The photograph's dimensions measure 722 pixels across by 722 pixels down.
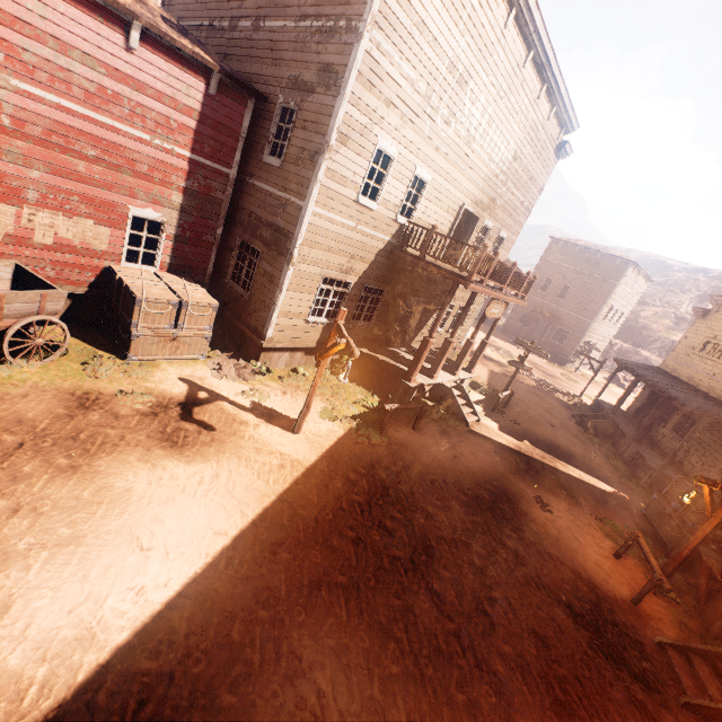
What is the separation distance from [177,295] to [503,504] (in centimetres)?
1031

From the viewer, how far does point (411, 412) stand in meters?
12.8

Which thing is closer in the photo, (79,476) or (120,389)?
(79,476)

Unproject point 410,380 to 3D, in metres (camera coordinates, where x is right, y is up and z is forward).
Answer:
(1.69, -0.68, 12.47)

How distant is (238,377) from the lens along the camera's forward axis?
32.7ft

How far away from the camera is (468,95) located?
11375 mm

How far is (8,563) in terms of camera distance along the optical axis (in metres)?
4.39

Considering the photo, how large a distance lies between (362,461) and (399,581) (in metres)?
3.10

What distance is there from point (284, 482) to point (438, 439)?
234 inches

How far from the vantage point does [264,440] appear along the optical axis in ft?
27.2

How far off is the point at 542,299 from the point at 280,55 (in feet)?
117

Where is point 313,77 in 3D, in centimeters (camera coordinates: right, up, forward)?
(-121, 716, 911)

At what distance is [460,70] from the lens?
10.6 metres

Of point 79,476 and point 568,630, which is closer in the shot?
point 79,476

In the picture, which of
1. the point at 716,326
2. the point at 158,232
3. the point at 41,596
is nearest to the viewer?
the point at 41,596

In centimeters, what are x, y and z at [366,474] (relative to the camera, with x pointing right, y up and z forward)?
(12, -272, 866)

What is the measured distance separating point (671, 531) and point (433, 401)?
27.2 feet

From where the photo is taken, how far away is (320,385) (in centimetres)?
1194

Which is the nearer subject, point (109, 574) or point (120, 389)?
point (109, 574)

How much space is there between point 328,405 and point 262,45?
34.7ft

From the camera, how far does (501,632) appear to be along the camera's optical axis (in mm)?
6176

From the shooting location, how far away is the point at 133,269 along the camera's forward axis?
9.77 meters

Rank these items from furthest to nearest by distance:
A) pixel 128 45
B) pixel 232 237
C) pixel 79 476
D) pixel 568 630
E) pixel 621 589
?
pixel 232 237, pixel 621 589, pixel 128 45, pixel 568 630, pixel 79 476
